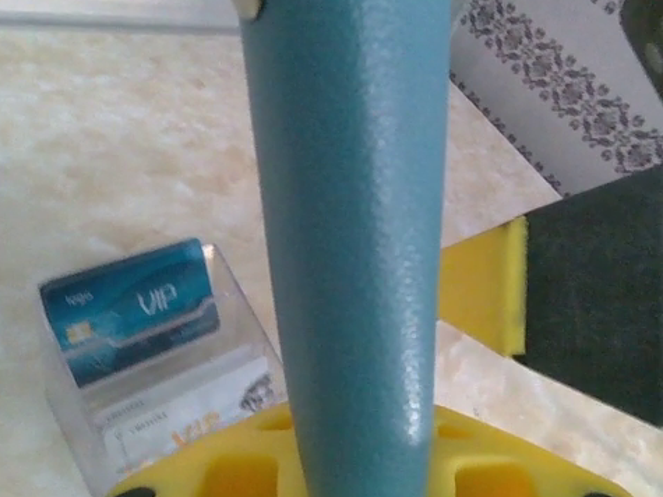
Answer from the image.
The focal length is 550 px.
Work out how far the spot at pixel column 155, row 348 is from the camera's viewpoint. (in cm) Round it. 31 cm
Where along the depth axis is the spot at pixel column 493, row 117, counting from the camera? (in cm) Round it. 80 cm
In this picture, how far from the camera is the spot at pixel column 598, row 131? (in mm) 676 mm
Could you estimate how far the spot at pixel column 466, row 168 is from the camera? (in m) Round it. 0.62 m
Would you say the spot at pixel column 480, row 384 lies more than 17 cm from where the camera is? yes
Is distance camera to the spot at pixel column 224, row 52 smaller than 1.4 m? yes
